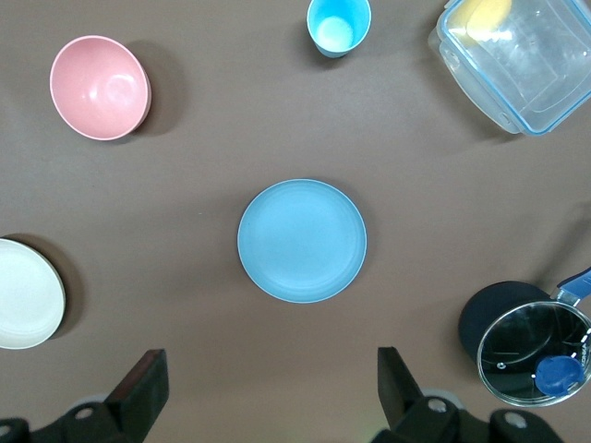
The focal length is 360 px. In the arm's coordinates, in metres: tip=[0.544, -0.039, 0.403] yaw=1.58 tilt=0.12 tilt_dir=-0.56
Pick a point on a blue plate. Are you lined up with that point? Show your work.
Blue plate: pixel (302, 239)
Spot straight below the gripper: (305, 204)
Offset right in the picture ≈ -0.005 m
Offset up in the picture ≈ -0.057 m
Picture right, in the arm's axes = (cos(yaw), sin(yaw)) = (cos(1.58), sin(1.58)) = (-0.009, 1.000)
Picture up, in the arm's axes = (-sin(yaw), cos(yaw)) = (-1.000, -0.009)
Move = offset right * picture right + offset up * picture up = -0.005 * (-0.009, 1.000) + (-0.057) * (-1.000, -0.009) = (0.057, -0.004) m
Goal = tip + move = (0.544, -0.039) + (0.057, -0.004) = (0.601, -0.043) m
Length of the move = sqrt(0.057^2 + (-0.004)^2) = 0.057 m
Lined up (within 0.02 m)? 0.057 >= 0.02, so no
